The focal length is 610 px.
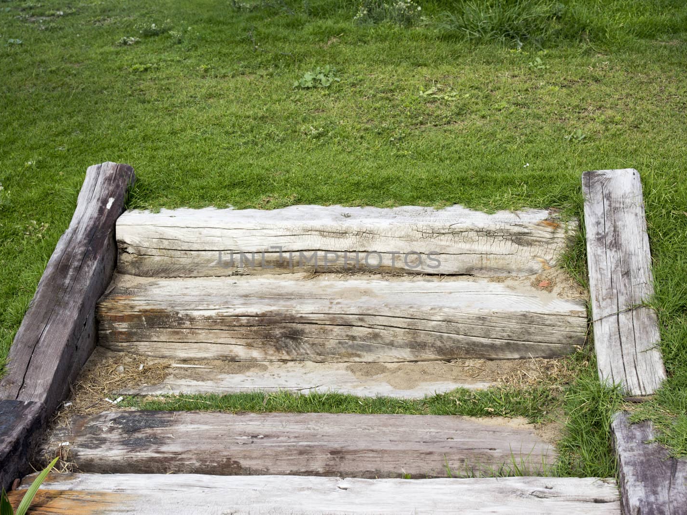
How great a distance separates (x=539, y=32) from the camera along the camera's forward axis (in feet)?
21.8

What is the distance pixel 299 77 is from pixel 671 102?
3.45 metres

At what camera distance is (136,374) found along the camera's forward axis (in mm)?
3457

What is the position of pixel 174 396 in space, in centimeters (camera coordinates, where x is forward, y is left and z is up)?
(326, 91, -74)

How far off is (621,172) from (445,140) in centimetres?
164

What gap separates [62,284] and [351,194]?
1858 millimetres

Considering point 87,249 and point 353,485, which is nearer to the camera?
point 353,485

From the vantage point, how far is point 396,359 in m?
3.43

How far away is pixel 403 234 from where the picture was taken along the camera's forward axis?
3678 mm

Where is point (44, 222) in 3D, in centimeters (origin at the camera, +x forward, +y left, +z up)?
(418, 206, 24)

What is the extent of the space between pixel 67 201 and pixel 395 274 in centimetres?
240

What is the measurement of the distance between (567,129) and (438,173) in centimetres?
140

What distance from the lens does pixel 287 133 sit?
17.3ft

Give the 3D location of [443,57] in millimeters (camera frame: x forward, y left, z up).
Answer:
(6443, -1044, 2095)

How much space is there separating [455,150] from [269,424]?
9.14 feet

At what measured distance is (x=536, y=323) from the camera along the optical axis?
3.30 meters

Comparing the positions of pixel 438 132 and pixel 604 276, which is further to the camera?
pixel 438 132

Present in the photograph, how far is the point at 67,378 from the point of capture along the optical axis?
323 centimetres

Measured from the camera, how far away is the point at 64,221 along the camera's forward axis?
4.14m

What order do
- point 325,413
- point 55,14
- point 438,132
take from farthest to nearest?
point 55,14 → point 438,132 → point 325,413

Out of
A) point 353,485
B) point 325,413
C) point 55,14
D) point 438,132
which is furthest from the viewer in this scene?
point 55,14

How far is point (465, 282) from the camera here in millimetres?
3602

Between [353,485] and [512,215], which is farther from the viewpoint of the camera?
[512,215]
